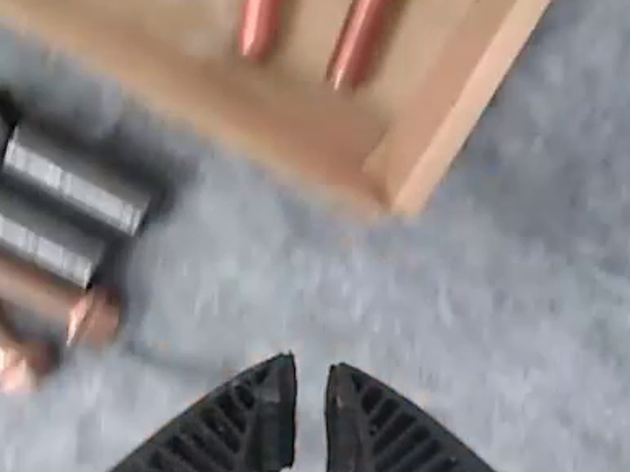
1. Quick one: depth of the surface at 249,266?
The camera is 0.194 meters from the surface at 249,266.
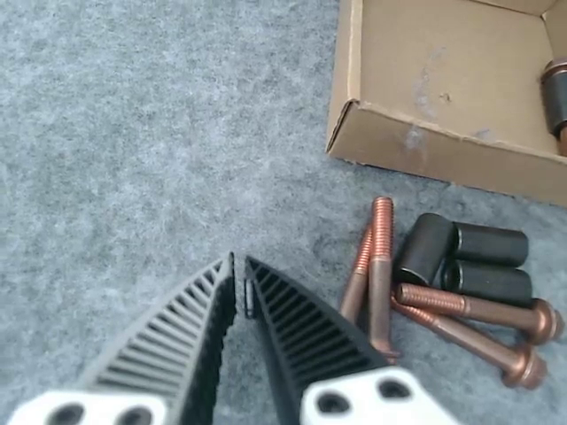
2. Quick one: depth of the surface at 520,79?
The camera is 0.223 meters from the surface at 520,79.
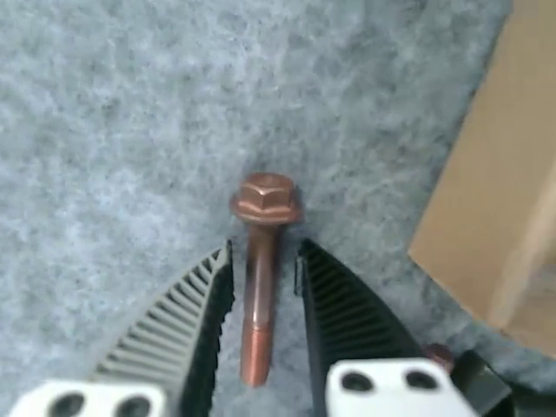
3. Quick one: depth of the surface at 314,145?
The camera is 0.113 meters from the surface at 314,145.
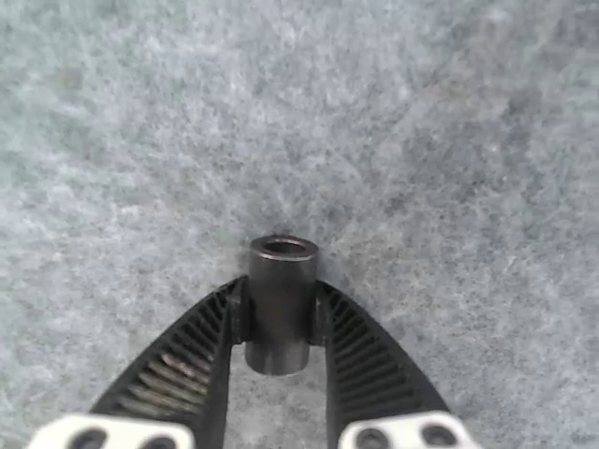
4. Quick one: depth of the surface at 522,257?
The camera is 0.121 meters from the surface at 522,257.
